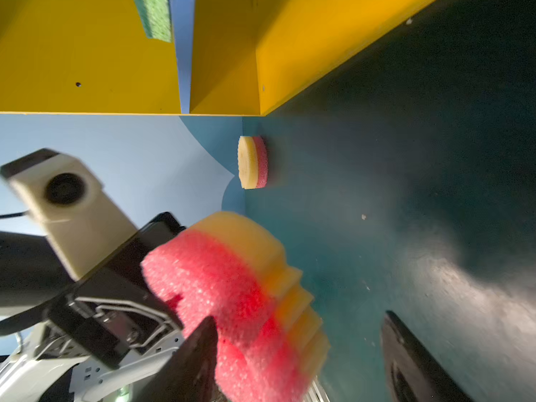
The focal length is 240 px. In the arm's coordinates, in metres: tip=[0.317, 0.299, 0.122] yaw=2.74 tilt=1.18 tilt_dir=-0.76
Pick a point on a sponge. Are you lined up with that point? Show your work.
Sponge: at (239, 300)
Where the gripper would land if lowered vertically: (470, 266)
Gap right in the image ≈ -0.017 m
Gap up in the image ≈ 0.005 m, ignoring height (the point only appears below the landing spot because of the viewpoint)
Image right, in the arm's axes = (cos(yaw), sin(yaw)) = (cos(2.74), sin(2.74)) = (-0.920, 0.391)
Image up, in the arm's axes = (-sin(yaw), cos(yaw)) = (-0.391, -0.920)
Move = gap right × image right + gap up × image up = -0.017 × (-0.920, 0.391) + 0.005 × (-0.391, -0.920) = (0.014, -0.011) m
New position = tip + move = (0.317, 0.299) + (0.014, -0.011) = (0.331, 0.288) m
Distance to move = √(0.014² + (-0.011)²) = 0.018 m
Lined up (within 0.02 m)? 0.018 < 0.02, so yes
